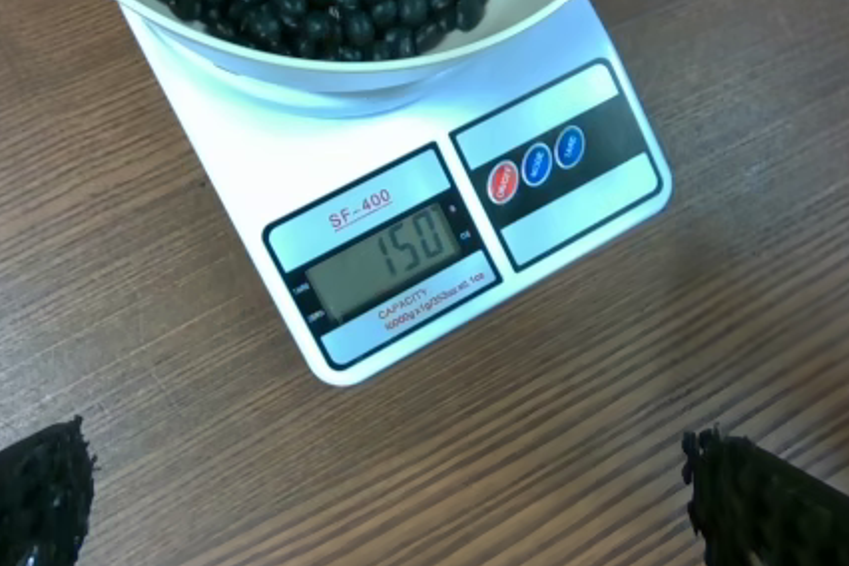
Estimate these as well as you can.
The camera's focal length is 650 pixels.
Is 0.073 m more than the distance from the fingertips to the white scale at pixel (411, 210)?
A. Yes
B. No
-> B.
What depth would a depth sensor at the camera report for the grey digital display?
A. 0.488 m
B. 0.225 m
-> B.
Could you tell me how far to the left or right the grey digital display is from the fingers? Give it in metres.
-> Right: 0.002 m.
